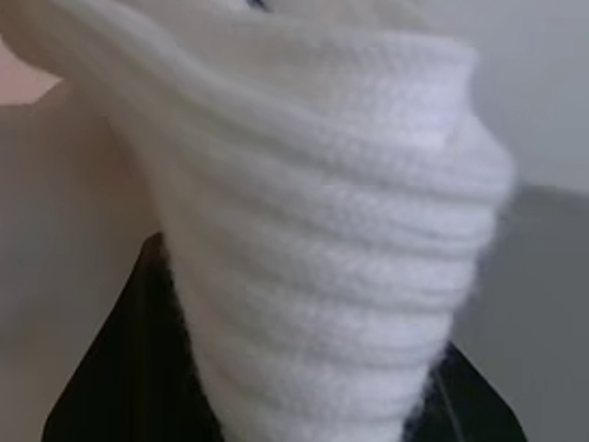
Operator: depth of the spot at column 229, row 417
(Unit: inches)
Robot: The spot at column 229, row 417 is at a depth of 2.4 in.
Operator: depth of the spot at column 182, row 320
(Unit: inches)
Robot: The spot at column 182, row 320 is at a depth of 2.6 in.
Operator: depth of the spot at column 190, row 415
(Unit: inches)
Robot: The spot at column 190, row 415 is at a depth of 2.4 in.
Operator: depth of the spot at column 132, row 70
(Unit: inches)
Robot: The spot at column 132, row 70 is at a depth of 2.5 in.
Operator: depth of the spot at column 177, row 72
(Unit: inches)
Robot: The spot at column 177, row 72 is at a depth of 2.4 in.
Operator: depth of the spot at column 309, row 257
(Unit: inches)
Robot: The spot at column 309, row 257 is at a depth of 2.2 in.
